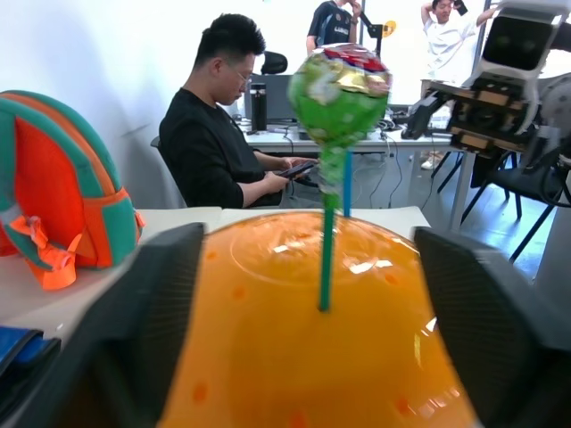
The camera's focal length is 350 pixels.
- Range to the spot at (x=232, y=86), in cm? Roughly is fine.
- 105 cm
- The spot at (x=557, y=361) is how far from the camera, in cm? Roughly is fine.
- 6 cm
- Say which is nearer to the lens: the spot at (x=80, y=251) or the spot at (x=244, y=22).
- the spot at (x=80, y=251)
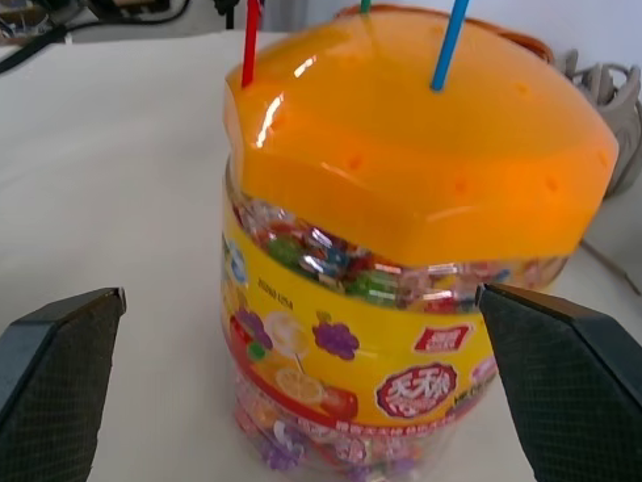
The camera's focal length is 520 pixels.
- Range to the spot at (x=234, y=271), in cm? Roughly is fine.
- 21 cm
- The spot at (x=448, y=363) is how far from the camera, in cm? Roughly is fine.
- 20 cm
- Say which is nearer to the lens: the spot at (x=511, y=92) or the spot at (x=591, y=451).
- the spot at (x=591, y=451)
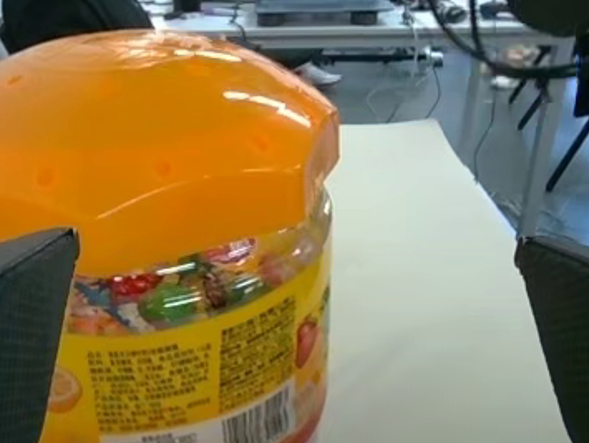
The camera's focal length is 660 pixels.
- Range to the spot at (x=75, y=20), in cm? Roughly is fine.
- 99 cm
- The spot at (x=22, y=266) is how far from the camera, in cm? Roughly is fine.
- 8 cm
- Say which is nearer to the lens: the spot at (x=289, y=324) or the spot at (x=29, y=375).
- the spot at (x=29, y=375)
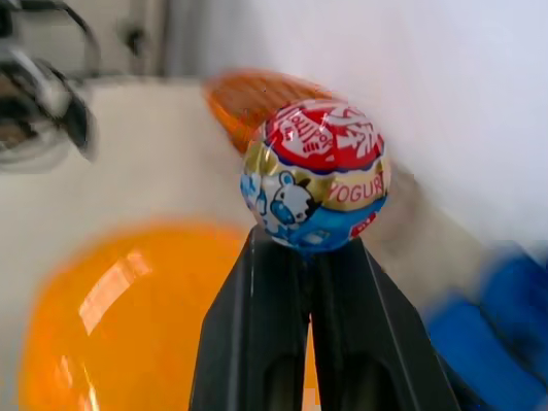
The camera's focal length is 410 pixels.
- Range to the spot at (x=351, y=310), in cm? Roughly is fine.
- 6 cm
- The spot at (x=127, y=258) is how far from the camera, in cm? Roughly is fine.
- 23 cm
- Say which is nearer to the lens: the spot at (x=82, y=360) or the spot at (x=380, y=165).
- the spot at (x=380, y=165)
